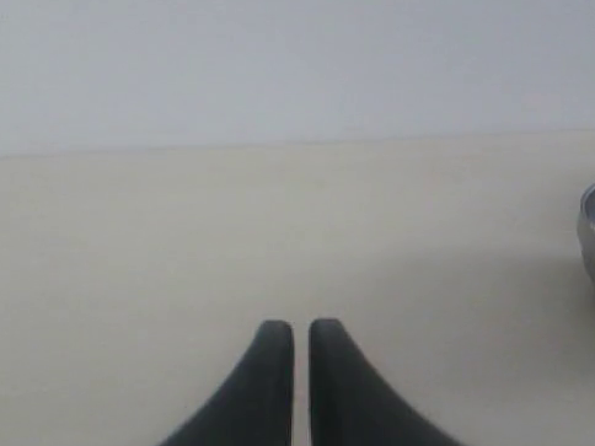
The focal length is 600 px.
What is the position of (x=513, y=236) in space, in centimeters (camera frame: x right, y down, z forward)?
(18.1, 1.1, 50.7)

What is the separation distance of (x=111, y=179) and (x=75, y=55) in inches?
5.34

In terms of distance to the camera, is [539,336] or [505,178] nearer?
[539,336]

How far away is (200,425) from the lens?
0.079 meters

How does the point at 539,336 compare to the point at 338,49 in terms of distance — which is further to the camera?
the point at 338,49

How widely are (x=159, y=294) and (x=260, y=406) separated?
39.7 cm

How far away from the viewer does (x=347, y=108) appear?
65.7 cm

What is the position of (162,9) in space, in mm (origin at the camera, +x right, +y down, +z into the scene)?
(-135, -214, 612)

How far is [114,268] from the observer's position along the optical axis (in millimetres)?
497

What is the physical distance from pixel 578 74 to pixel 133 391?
52.5 centimetres

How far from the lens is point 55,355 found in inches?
16.26

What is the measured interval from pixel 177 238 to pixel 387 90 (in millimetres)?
278

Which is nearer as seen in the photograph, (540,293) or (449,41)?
(540,293)

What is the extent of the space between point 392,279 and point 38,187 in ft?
1.273

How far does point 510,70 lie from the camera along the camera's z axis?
624 millimetres

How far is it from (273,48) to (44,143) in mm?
288

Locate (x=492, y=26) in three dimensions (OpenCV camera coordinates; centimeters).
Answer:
(19.3, -19.5, 60.1)

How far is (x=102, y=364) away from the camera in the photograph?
0.404m

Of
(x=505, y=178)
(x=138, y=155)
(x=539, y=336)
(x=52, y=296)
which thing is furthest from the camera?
(x=138, y=155)

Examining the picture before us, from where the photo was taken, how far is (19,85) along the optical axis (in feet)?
2.176

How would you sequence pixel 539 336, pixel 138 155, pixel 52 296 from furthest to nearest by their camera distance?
pixel 138 155
pixel 52 296
pixel 539 336

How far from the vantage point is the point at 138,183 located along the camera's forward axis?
627 mm

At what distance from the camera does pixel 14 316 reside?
1.480 ft
